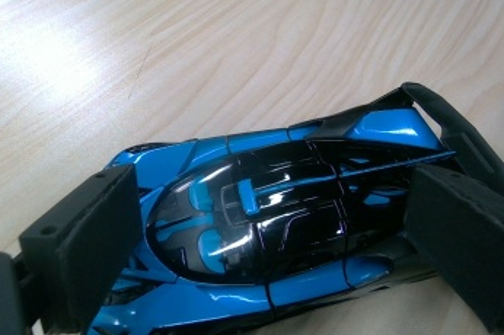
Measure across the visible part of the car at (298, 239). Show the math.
True size ~ 6.2 cm
Endpoints: (273, 130), (314, 306)
Size in pixels = sqrt((314 - 273)**2 + (306 - 130)**2) = 181 px
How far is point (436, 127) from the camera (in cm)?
12.0
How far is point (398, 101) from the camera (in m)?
0.124
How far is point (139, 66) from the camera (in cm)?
17.3
